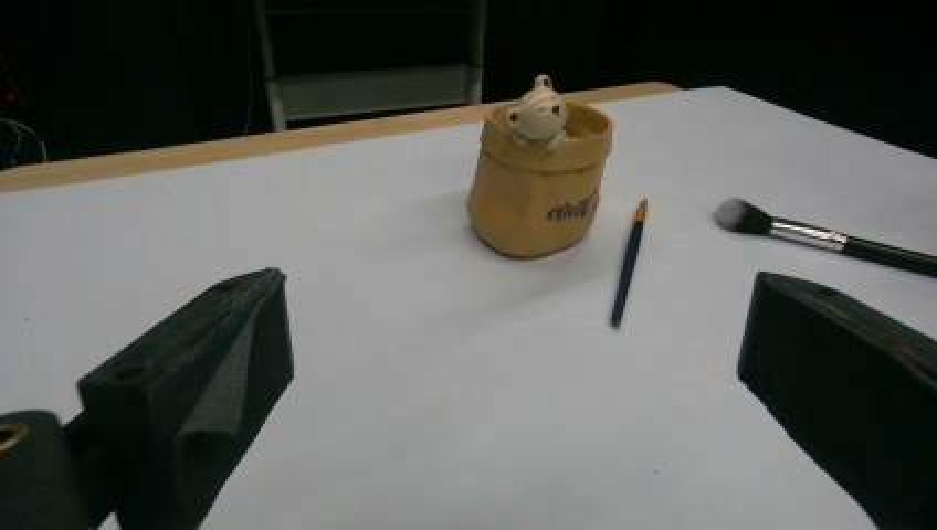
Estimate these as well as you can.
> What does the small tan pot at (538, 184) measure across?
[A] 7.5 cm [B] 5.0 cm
A
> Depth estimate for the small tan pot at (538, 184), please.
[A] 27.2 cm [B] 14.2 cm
A
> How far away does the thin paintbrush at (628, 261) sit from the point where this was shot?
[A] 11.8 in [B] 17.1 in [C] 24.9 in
A
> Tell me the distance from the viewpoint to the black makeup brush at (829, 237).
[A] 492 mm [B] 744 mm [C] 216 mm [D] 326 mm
D
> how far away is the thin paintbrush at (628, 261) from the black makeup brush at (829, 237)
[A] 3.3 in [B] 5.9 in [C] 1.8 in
B
